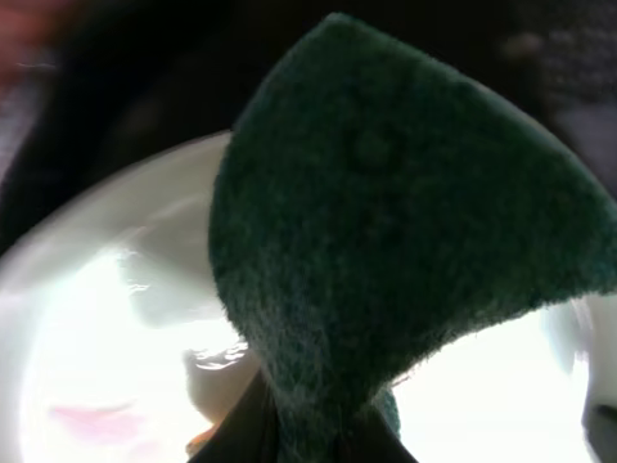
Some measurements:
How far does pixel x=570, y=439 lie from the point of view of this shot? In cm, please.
14.1 centimeters.
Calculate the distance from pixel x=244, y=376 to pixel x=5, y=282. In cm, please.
6.3 centimeters.
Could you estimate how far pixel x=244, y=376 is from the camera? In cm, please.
11.4 centimeters.
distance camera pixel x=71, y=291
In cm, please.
10.0 centimeters.
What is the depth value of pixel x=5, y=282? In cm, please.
9.5 centimeters.
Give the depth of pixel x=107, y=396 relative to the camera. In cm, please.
11.2 centimeters.
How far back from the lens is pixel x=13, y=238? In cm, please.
9.5 centimeters.
